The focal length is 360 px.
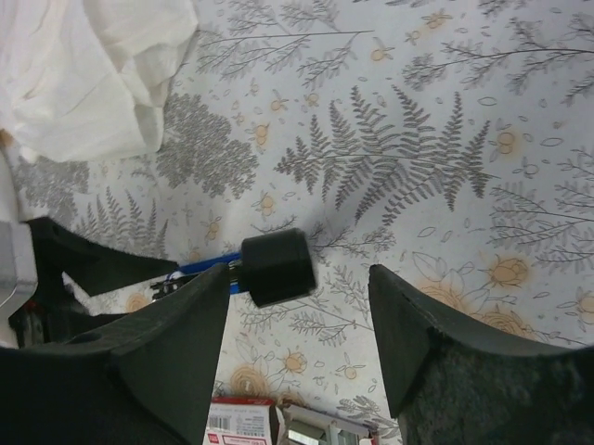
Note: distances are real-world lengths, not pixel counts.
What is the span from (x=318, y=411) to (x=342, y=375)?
0.04 metres

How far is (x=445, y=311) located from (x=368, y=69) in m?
0.22

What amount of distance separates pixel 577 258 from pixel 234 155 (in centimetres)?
25.8

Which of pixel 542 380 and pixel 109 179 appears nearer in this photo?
pixel 542 380

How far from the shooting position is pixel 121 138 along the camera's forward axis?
34.8cm

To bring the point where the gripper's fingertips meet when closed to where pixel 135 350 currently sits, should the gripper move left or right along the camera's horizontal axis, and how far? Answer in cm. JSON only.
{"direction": "left", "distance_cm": 2.9}

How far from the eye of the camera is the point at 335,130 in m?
0.28

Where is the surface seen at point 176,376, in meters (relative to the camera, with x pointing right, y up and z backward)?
(-0.030, -0.036, -0.086)

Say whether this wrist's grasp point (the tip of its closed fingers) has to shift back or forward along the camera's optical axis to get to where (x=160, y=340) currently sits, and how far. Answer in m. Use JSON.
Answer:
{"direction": "back", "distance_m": 0.073}

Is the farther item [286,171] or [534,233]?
[286,171]

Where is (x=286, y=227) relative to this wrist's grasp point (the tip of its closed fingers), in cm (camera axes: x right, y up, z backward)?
(-1.1, 1.8, -14.7)

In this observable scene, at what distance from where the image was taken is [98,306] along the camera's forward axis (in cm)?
40.5

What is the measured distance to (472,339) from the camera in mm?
71

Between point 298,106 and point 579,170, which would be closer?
point 579,170

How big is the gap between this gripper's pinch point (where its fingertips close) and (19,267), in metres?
0.14

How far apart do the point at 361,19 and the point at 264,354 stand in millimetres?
277

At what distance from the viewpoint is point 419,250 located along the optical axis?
9.88 inches

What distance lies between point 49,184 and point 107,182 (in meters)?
0.11

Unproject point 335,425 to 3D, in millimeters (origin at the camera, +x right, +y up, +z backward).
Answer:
(27, -151, -274)

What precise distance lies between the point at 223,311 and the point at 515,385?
104 millimetres

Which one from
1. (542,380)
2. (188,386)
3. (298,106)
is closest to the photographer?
(542,380)

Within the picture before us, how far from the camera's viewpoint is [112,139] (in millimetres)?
353

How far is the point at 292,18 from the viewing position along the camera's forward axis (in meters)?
0.29

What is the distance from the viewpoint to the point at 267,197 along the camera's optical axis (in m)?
0.30

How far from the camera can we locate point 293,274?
0.758 feet

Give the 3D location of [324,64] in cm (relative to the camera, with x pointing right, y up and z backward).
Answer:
(1.9, 12.5, -27.9)

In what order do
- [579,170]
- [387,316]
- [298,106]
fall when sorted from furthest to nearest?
[298,106]
[579,170]
[387,316]
